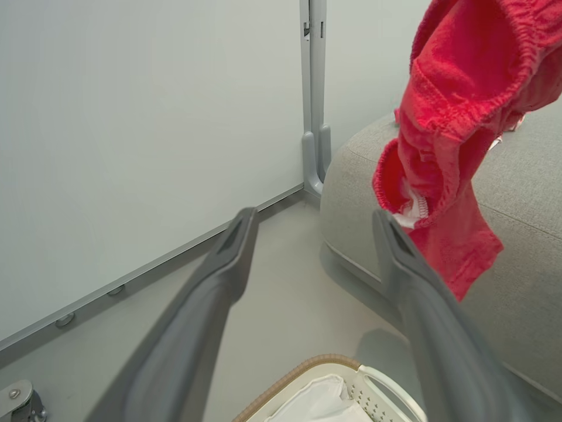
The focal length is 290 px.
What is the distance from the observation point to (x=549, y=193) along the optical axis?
32.6 cm

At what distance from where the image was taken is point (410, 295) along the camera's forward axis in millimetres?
74

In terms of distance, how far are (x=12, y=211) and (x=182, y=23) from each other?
0.411 metres

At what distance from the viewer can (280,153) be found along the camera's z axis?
76.9 centimetres

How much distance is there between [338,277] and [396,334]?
178mm

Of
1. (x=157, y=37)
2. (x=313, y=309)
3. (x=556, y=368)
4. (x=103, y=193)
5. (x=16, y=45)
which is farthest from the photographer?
(x=313, y=309)

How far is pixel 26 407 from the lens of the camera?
0.463 m

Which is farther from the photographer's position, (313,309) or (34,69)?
(313,309)

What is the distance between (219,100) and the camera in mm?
593

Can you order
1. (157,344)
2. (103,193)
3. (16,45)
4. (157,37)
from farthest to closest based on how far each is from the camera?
1. (103,193)
2. (157,37)
3. (16,45)
4. (157,344)

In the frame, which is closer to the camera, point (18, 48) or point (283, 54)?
point (18, 48)

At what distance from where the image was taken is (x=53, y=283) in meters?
0.554

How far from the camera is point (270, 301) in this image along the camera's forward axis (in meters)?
0.646

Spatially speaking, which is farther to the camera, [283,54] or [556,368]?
[283,54]

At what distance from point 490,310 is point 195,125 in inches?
23.54

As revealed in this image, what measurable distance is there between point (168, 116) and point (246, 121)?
0.173 meters

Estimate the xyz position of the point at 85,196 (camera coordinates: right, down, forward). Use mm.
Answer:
(-342, -26, 521)

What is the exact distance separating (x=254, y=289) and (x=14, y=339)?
462 millimetres

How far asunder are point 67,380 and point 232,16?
2.455ft

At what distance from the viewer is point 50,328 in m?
0.634

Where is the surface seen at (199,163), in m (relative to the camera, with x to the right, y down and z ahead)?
(-0.174, -0.105, 0.632)

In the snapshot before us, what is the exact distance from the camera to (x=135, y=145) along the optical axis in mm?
534

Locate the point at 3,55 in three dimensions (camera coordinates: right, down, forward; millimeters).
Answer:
(-366, -204, 374)
